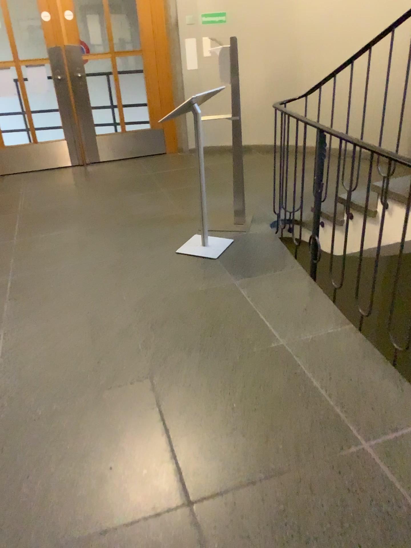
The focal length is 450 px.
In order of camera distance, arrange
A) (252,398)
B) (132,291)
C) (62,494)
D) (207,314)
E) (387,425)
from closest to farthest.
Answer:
(62,494), (387,425), (252,398), (207,314), (132,291)

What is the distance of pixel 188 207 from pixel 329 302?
6.19ft

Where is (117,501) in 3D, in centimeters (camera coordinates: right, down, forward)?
(-30, 80, 156)

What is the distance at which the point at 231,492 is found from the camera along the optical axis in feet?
5.14

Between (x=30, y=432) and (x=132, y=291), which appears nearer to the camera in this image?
(x=30, y=432)

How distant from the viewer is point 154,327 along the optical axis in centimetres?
247

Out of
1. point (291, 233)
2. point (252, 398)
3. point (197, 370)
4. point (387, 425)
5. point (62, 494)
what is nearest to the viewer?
point (62, 494)

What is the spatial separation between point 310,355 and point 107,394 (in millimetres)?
971

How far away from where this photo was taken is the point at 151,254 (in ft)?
10.7

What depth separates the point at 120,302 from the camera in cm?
272

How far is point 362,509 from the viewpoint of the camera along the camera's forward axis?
148 cm

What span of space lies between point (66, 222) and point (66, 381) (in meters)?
2.11

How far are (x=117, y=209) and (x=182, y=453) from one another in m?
2.79

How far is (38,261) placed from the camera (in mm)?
3293

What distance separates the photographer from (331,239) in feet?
10.0

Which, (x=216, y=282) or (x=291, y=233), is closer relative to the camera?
(x=216, y=282)

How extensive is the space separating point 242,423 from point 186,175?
349 centimetres

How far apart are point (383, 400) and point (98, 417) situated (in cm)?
119

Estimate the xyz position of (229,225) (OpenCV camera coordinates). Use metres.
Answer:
(0.20, -0.34, 3.61)

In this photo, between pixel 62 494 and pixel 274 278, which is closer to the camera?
pixel 62 494

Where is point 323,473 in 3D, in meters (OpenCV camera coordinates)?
(0.42, 0.73, 1.61)

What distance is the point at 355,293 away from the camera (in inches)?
94.3

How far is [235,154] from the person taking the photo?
11.3 ft
